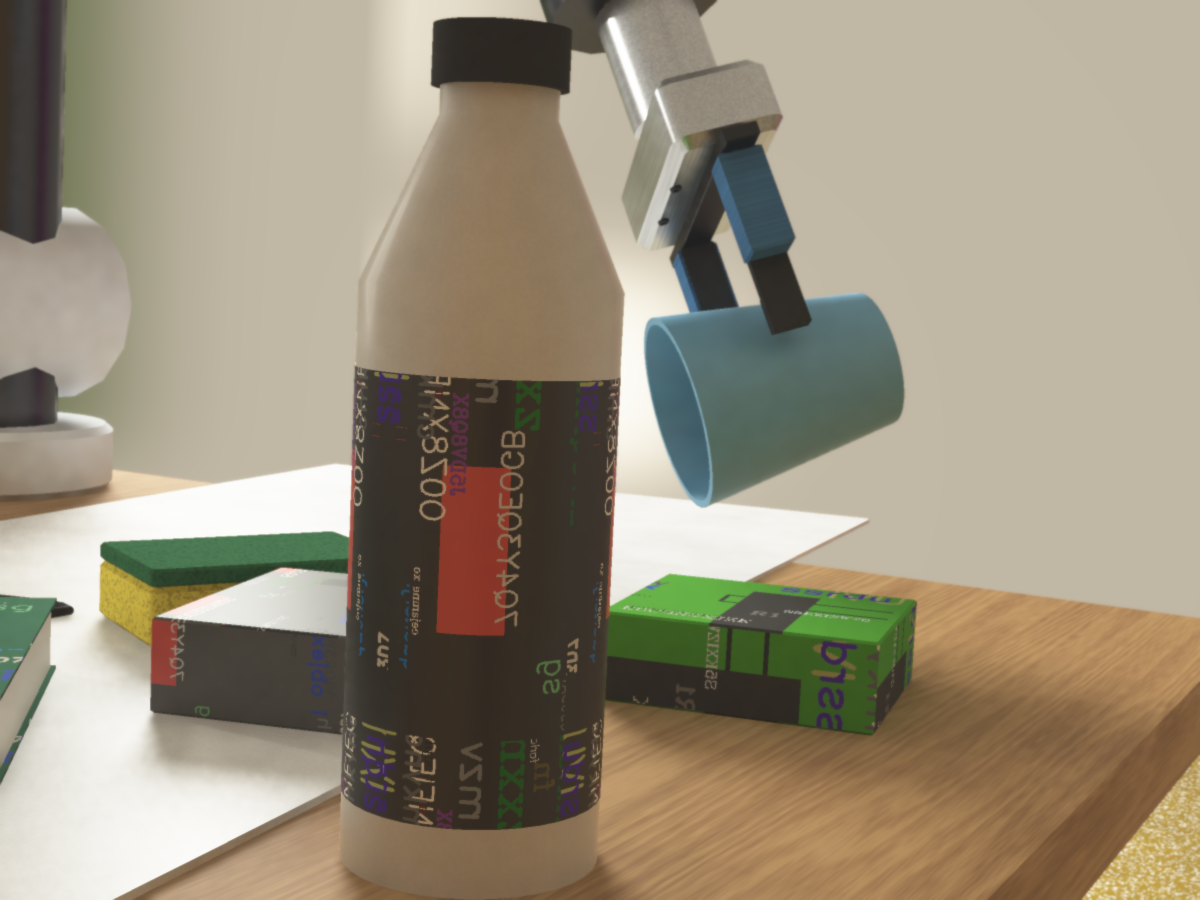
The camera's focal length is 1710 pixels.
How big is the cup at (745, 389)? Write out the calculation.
Real span ≈ 10.9 cm
Endpoints: (656, 419), (894, 340)
Span in the image = sqrt((894 - 656)^2 + (419 - 340)^2) = 251 px
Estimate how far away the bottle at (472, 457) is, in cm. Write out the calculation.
Real span ≈ 5.6 cm
Endpoints: (352, 452), (616, 464)
Span in the image = sqrt((616 - 352)^2 + (464 - 452)^2) = 264 px
Distance from the camera = focal length * real span / span in the image = 1710 * 5.6 / 264 = 36.3 cm
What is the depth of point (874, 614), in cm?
53.9
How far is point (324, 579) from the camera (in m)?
0.54
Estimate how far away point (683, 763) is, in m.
0.46
